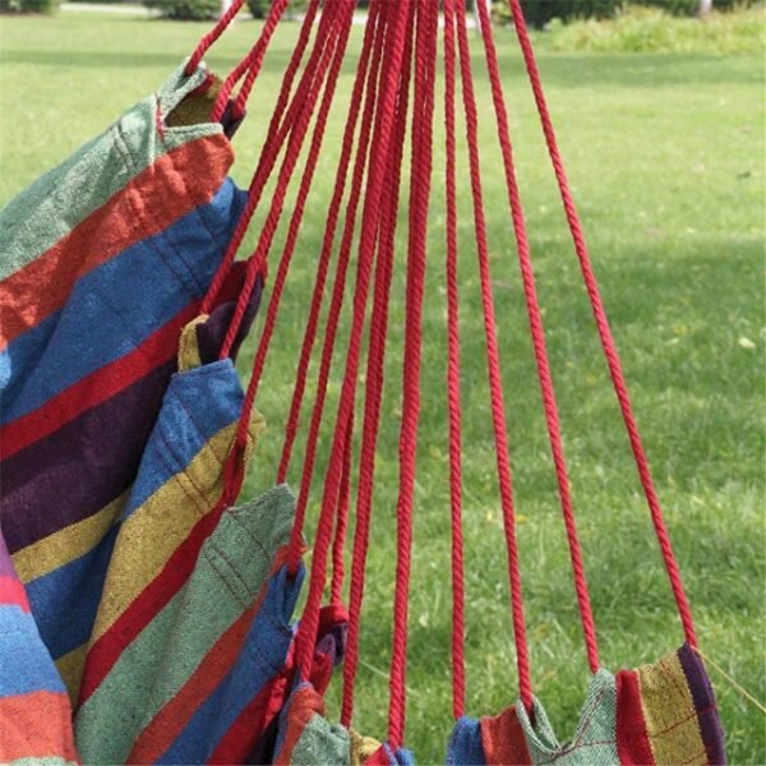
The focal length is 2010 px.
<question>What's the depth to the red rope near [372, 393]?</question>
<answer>126.6 centimeters, roughly.</answer>
